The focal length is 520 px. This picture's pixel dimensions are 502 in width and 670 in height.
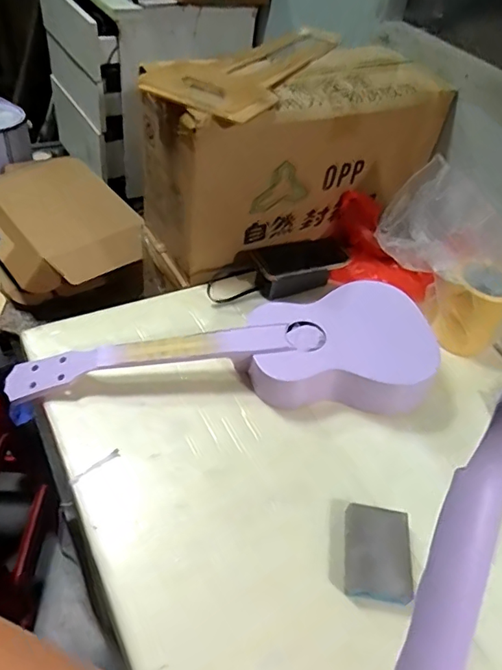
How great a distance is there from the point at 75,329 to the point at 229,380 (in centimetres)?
25.5

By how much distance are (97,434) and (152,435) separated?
0.232ft

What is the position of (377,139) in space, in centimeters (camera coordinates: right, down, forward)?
(21.5, -33.2, 88.2)

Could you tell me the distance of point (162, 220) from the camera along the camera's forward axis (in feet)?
3.115

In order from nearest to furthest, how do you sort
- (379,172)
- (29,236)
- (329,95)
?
(329,95) < (379,172) < (29,236)

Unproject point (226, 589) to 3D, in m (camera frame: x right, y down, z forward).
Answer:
(-0.026, 0.274, 0.556)

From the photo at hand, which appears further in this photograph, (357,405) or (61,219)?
(61,219)

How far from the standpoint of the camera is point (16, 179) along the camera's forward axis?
1325 mm

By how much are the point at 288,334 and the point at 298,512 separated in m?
0.242

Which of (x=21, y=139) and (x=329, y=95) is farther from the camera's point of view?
(x=21, y=139)

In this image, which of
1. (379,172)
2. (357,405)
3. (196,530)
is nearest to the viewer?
(196,530)

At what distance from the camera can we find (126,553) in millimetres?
571

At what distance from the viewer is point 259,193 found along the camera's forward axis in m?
0.832

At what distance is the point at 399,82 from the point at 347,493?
2.229 ft

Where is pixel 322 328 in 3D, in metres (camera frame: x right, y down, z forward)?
(0.103, -0.010, 0.750)

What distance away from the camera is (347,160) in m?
0.878

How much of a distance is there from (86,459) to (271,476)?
0.231 m

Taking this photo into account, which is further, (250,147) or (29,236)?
(29,236)

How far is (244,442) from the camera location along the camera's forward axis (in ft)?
2.229

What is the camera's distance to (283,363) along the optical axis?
0.705 m

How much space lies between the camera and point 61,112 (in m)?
1.671

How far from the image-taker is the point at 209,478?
640mm

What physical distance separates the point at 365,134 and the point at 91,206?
66.1cm
